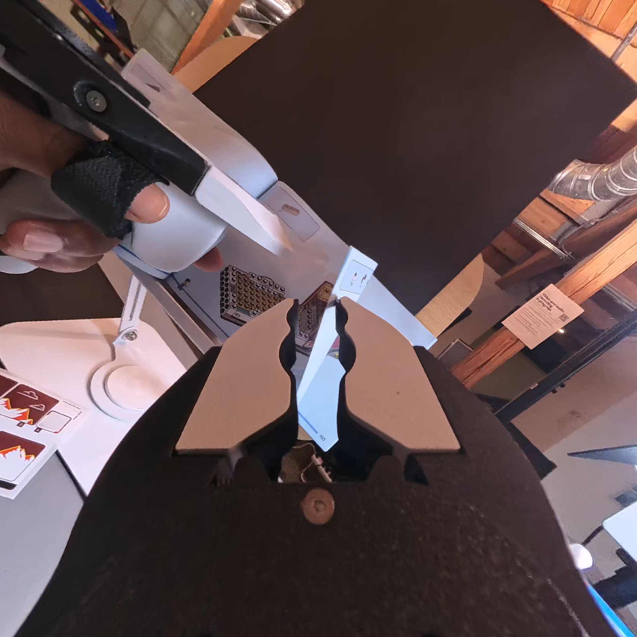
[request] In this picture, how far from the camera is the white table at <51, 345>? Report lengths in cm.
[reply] 27.9 centimeters.
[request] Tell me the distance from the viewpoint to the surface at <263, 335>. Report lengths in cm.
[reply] 10.0 centimeters.
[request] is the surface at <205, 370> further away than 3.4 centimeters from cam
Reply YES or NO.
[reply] YES.
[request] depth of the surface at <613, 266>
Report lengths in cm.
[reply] 187.9 centimeters.
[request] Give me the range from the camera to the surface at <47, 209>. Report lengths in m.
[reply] 0.126 meters.
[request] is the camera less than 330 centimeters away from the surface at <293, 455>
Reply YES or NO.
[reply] YES.
